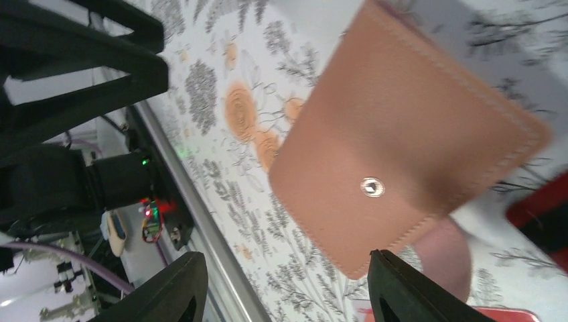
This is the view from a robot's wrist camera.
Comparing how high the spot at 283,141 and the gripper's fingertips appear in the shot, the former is higher.
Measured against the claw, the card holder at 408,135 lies right.
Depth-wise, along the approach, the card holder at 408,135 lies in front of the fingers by 24 mm.
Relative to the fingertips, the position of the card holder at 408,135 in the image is higher.
